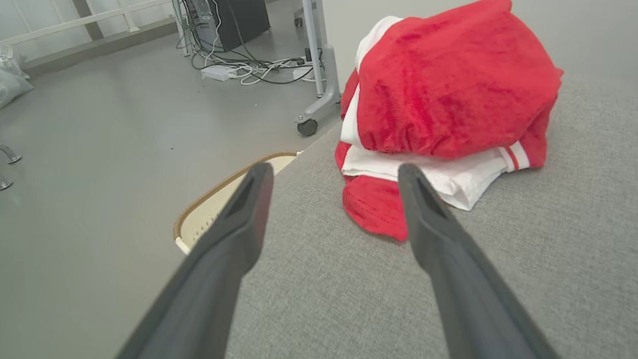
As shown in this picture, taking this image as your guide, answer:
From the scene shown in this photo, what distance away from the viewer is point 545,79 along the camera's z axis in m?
0.196

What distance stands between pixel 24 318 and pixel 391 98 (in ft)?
3.023

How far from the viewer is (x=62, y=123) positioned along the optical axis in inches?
56.83

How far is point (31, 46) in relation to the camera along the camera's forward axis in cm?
199.9

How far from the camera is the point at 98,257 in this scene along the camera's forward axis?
829 mm

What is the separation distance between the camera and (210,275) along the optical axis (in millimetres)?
71

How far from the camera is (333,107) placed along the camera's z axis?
116.5cm

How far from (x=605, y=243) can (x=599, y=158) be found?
8.9cm

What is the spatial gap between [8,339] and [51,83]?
1.760 meters

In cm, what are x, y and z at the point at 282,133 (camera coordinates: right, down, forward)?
(-11.9, -15.8, 110.0)

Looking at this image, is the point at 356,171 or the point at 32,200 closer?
the point at 356,171

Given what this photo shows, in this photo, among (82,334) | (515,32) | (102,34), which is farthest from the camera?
(102,34)

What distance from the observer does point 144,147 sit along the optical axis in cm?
118.2

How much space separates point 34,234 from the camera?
0.924 m

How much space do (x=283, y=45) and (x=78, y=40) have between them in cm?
145.2

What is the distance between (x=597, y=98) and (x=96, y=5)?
279.1 cm

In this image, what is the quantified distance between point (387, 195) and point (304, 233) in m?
0.069

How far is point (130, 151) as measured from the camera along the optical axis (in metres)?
1.174

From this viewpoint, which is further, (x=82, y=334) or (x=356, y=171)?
(x=82, y=334)

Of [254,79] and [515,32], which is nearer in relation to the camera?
[515,32]

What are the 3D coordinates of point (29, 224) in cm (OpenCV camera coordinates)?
(-80.7, 12.6, 95.5)

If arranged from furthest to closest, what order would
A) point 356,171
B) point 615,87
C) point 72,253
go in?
point 72,253
point 615,87
point 356,171

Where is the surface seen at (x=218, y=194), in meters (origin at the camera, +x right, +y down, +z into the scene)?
(-0.213, 0.029, 0.718)
